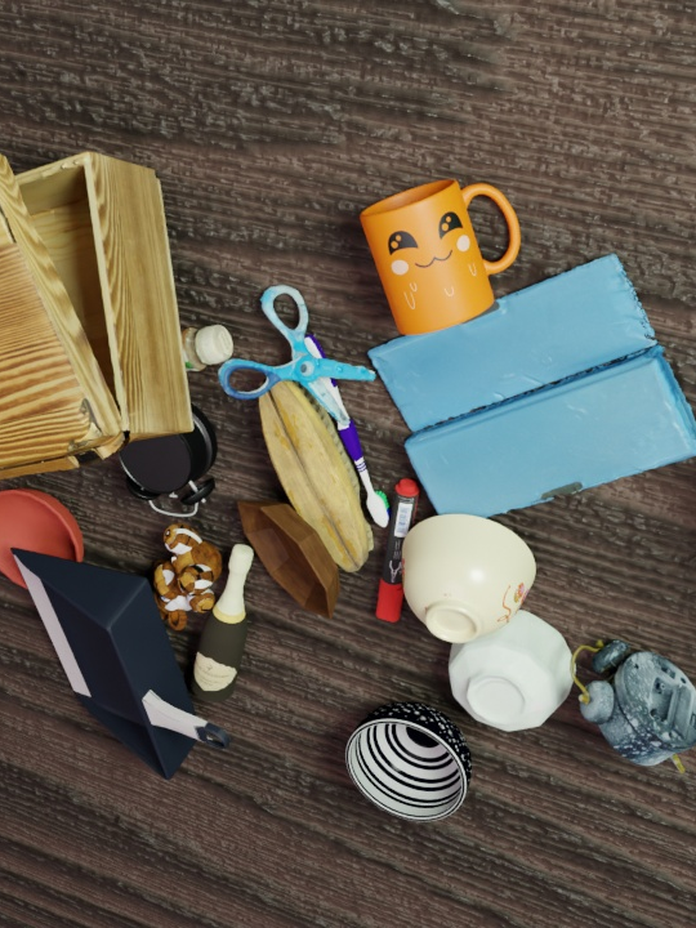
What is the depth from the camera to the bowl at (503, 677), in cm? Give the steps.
Opposite edges: (448, 670), (572, 670)
True size across the line of sight: about 11.2 cm
Size in pixels = 572 - 448 = 124 px
Focal length: about 1180 px
Distance = focal length * true size / size in pixels = 1180 * 11.2 / 124 = 106.6 cm
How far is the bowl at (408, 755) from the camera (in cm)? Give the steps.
Opposite edges: (344, 759), (470, 759)
True size across the line of sight: about 12.2 cm
Size in pixels = 470 - 344 = 126 px
Distance = focal length * true size / size in pixels = 1180 * 12.2 / 126 = 114.3 cm
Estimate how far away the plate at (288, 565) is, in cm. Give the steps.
Opposite edges: (251, 501), (329, 617)
True size across the line of sight: about 12.7 cm
Size in pixels = sqrt((329 - 251)^2 + (617 - 501)^2) = 140 px
Distance = focal length * true size / size in pixels = 1180 * 12.7 / 140 = 107.0 cm
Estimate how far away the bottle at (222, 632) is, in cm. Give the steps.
Opposite edges: (250, 546), (205, 701)
True size across the line of sight: about 16.0 cm
Size in pixels = sqrt((250 - 205)^2 + (701 - 546)^2) = 161 px
Distance = focal length * true size / size in pixels = 1180 * 16.0 / 161 = 117.3 cm
